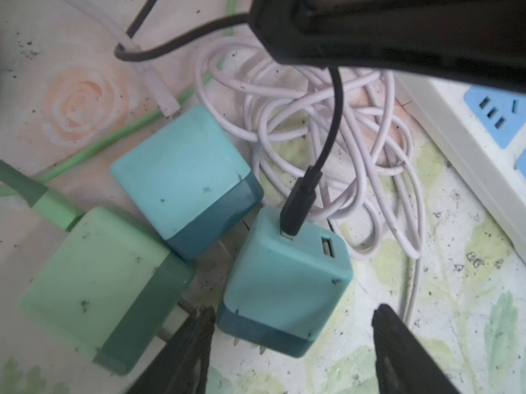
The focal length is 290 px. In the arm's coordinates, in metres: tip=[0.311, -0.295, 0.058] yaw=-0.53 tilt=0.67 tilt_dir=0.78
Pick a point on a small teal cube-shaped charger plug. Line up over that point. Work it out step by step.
Small teal cube-shaped charger plug: pixel (285, 281)
Where the gripper would land: (284, 313)
Gap right in the image ≈ -0.001 m
Gap up in the image ≈ 0.011 m
Image right, in the arm's axes = (cos(yaw), sin(yaw)) = (cos(-0.53), sin(-0.53)) = (0.863, -0.506)
Image up, in the arm's axes = (-sin(yaw), cos(yaw)) = (0.506, 0.863)
Move = gap right × image right + gap up × image up = -0.001 × (0.863, -0.506) + 0.011 × (0.506, 0.863) = (0.005, 0.010) m
Target = tip + move = (0.311, -0.295) + (0.005, 0.010) = (0.316, -0.285) m
Distance to move = √(0.005² + 0.010²) = 0.011 m
Lined up already (within 0.02 m)? 0.011 < 0.02, so yes
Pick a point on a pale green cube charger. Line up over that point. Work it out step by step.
Pale green cube charger: pixel (104, 286)
Where the gripper would land: (284, 313)
Gap right in the image ≈ -0.064 m
Gap up in the image ≈ 0.010 m
Image right, in the arm's axes = (cos(yaw), sin(yaw)) = (cos(-0.53), sin(-0.53)) = (0.863, -0.506)
Image up, in the arm's axes = (-sin(yaw), cos(yaw)) = (0.506, 0.863)
Move = gap right × image right + gap up × image up = -0.064 × (0.863, -0.506) + 0.010 × (0.506, 0.863) = (-0.050, 0.041) m
Target = tip + move = (0.311, -0.295) + (-0.050, 0.041) = (0.261, -0.254) m
Distance to move = √((-0.050)² + 0.041²) = 0.065 m
Lined up already (within 0.02 m)? 0.065 ≥ 0.02, so no
